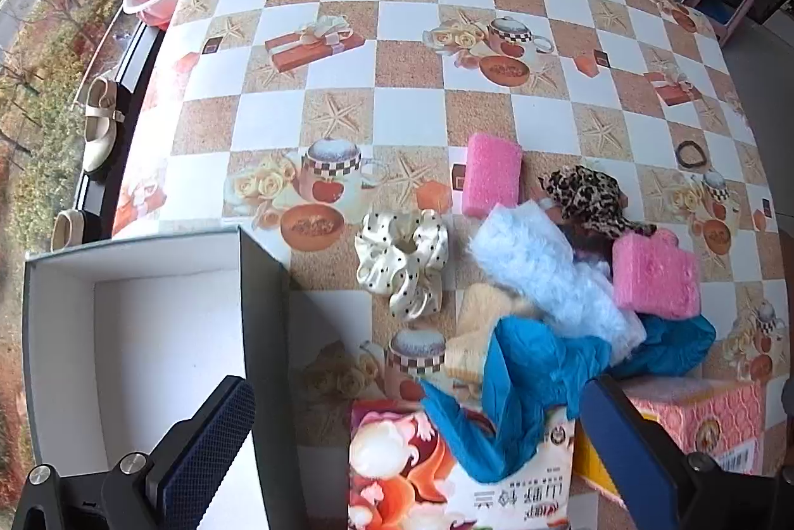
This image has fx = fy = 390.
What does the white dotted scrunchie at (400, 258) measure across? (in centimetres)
6.3 centimetres
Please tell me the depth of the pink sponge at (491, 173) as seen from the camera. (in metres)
0.309 metres
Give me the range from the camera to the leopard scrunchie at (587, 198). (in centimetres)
28.5 centimetres
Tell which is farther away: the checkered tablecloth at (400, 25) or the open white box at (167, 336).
the checkered tablecloth
